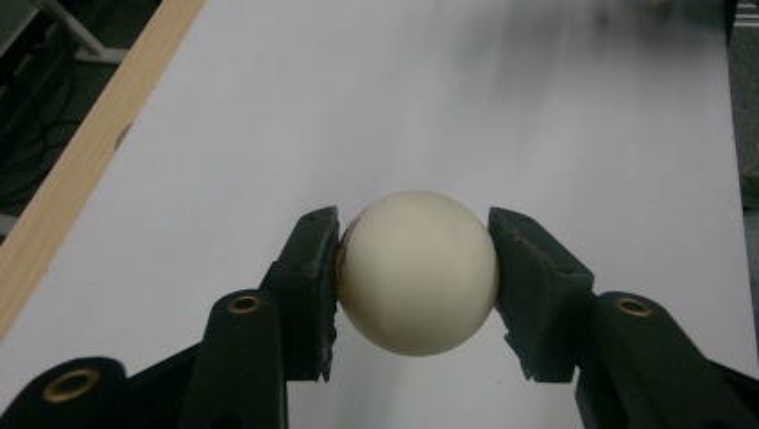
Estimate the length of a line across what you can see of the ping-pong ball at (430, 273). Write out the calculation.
Real size ≈ 3.6 cm
Opposite edges: (337, 273), (496, 273)
Size in the image = 496 - 337 = 159 px
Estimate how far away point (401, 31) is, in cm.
36.9
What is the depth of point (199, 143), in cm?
35.8
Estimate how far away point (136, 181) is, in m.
0.353
